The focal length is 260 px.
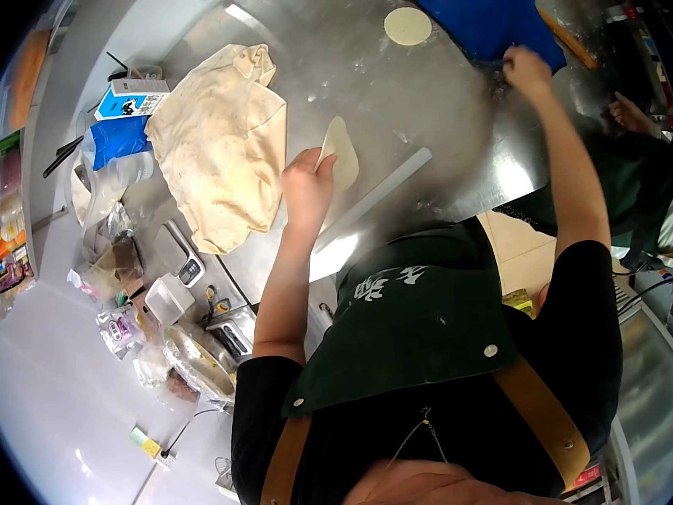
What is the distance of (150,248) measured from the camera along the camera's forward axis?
2.505 feet

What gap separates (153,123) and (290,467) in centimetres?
84.4

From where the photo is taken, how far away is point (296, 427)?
20.1cm

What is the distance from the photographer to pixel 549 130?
0.242m

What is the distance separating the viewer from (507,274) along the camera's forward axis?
50.84 inches

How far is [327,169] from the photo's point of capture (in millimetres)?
353

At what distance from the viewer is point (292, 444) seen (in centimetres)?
18.8

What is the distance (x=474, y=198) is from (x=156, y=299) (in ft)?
3.606

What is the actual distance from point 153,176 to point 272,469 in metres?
0.815

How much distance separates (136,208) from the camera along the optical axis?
71.7 cm

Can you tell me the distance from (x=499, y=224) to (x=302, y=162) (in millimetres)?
1242

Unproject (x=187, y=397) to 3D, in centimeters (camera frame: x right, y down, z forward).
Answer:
(-67.1, 62.8, 86.7)

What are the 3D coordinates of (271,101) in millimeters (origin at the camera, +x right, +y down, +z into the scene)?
(-145, -321, 472)

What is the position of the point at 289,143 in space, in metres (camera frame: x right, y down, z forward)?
(-0.103, -0.232, 0.514)

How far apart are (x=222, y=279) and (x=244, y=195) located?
0.914ft

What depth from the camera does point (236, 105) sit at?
1.631ft

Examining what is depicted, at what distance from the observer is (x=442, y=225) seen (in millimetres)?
500

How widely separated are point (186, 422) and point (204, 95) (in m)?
1.223
